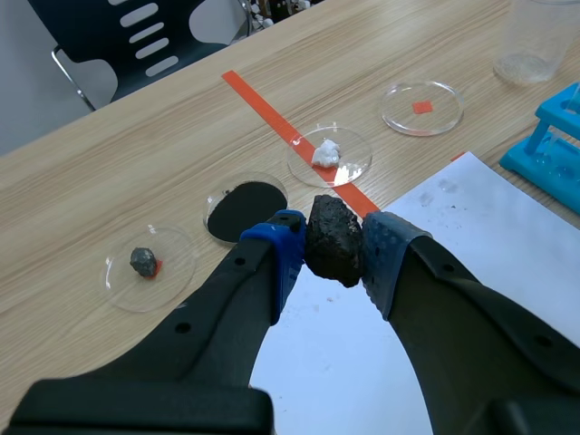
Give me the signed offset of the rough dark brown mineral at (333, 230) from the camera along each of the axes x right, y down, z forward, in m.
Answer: (0.015, 0.003, 0.137)
